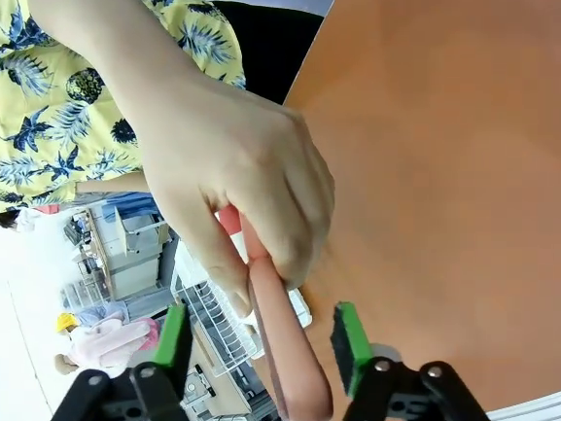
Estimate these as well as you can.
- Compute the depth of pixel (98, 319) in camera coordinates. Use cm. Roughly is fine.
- Roughly 326 centimetres from the viewpoint.
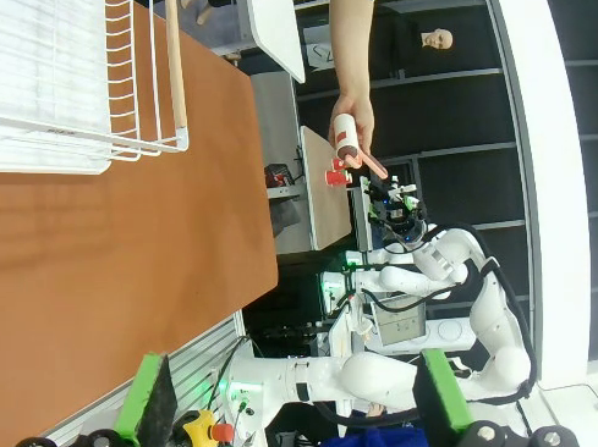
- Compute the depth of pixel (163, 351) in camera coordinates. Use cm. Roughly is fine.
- Roughly 63 centimetres from the viewpoint.
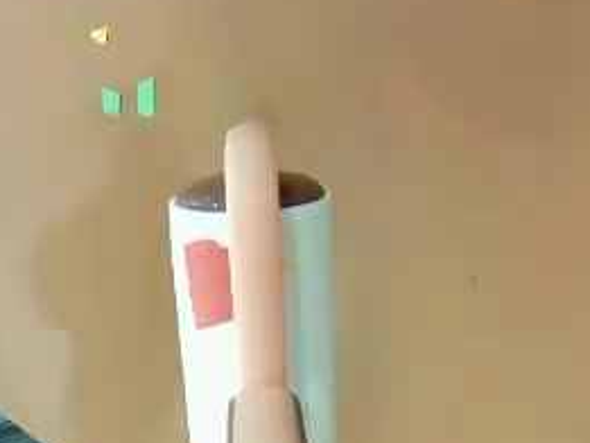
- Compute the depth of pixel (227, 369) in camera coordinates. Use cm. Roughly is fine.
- Roughly 18 centimetres from the viewpoint.
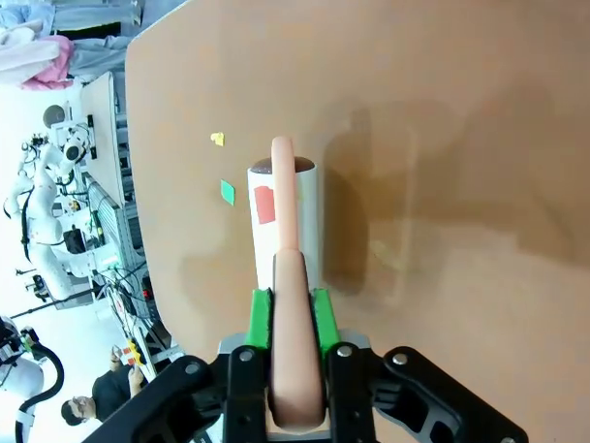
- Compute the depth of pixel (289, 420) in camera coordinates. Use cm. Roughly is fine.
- Roughly 10 centimetres from the viewpoint.
